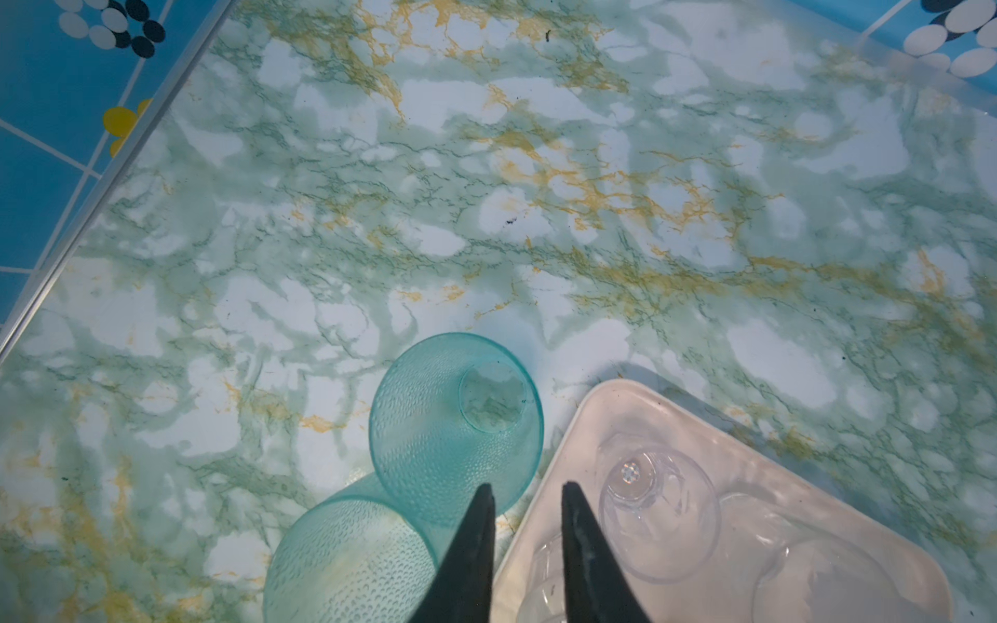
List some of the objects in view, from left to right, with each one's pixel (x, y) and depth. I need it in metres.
1. clear glass: [455, 414], 0.159 m
2. teal plastic cup: [455, 414], 0.159 m
3. clear glass: [543, 601], 0.248 m
4. beige plastic tray: [611, 406], 0.261 m
5. clear glass: [659, 510], 0.250 m
6. clear glass: [817, 578], 0.241 m

